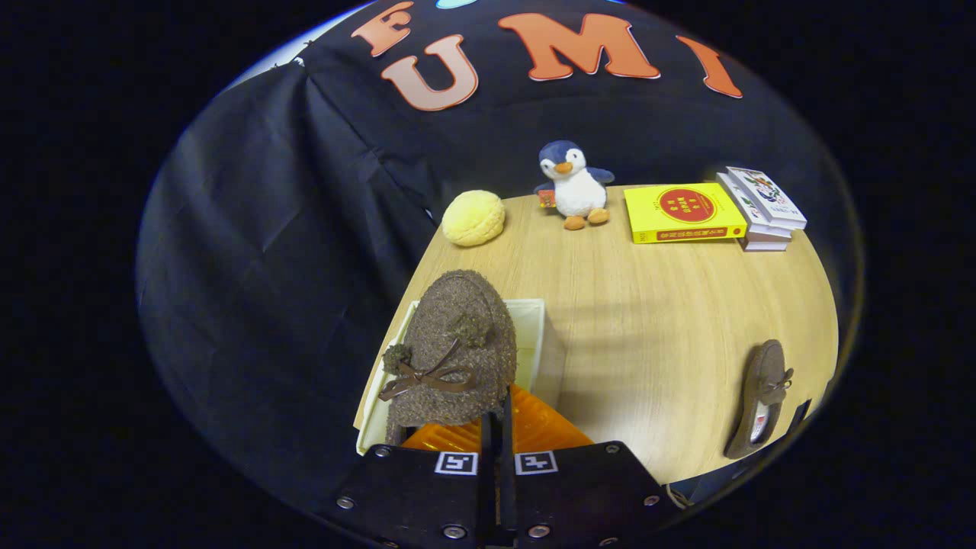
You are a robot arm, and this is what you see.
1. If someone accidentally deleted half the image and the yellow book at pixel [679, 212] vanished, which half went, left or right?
right
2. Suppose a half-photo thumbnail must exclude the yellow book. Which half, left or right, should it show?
left
